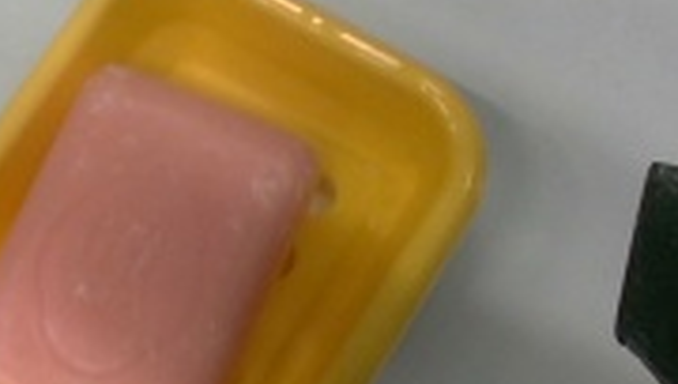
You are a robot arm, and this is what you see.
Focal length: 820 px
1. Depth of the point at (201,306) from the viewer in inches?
6.0 inches
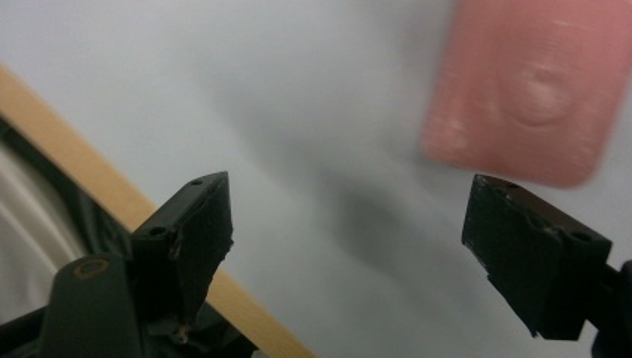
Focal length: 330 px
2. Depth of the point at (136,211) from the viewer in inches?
6.1 inches
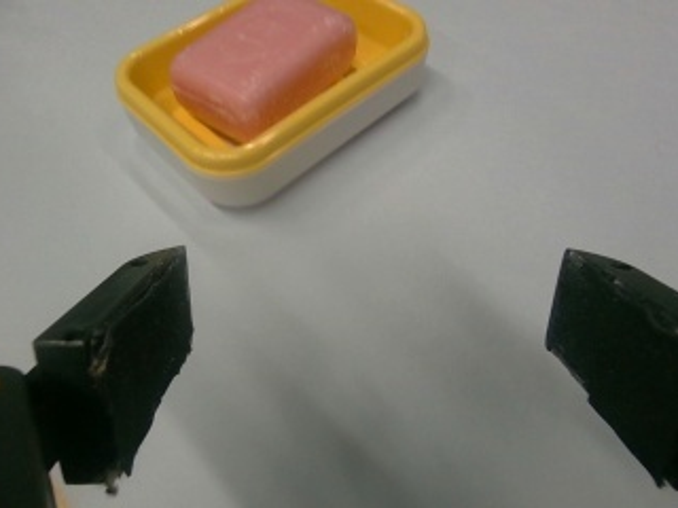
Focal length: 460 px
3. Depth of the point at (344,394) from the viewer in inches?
6.3 inches
